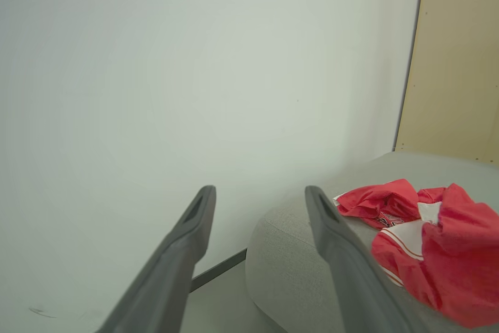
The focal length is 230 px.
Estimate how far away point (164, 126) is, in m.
0.593
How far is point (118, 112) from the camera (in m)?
0.512
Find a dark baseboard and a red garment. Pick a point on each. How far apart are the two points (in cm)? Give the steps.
Dark baseboard: at (210, 274), depth: about 84.2 cm
Red garment: at (471, 269), depth: about 28.4 cm
Gap in the image plane: about 53.7 cm
Depth gap = 84.2 - 28.4 = 55.8 cm
Distance = sqrt(gap in the image plane^2 + depth gap^2) = sqrt(53.7^2 + 55.8^2) = 77.4 cm
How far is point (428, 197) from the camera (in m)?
0.441
